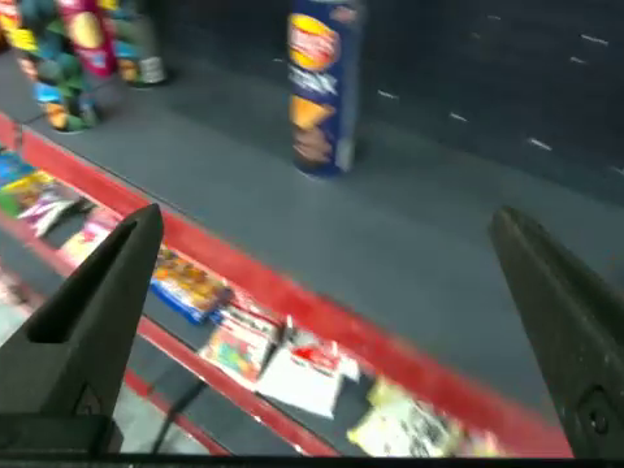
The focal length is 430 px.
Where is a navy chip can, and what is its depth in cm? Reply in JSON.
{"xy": [325, 20], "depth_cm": 35.8}
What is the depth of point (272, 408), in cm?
74.0
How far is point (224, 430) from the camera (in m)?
1.106
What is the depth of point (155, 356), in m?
1.230
